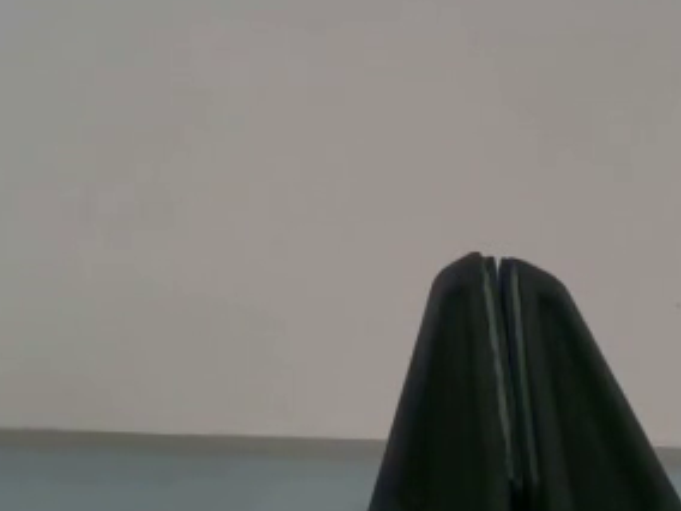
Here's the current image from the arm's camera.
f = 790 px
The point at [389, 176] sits 40cm from the camera.
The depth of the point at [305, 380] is 32cm.
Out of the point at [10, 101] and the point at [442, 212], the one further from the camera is the point at [10, 101].
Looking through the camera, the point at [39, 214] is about 39cm away.
